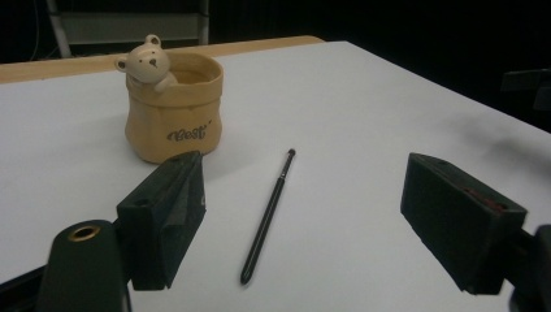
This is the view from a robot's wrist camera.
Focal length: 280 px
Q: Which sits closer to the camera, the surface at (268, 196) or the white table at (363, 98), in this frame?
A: surface at (268, 196)
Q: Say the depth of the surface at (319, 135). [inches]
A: 13.2
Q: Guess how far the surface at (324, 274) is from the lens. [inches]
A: 7.8
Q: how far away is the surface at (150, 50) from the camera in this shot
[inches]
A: 7.6
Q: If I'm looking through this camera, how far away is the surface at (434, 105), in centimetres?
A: 46.9
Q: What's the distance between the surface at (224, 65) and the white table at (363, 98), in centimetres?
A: 22.1
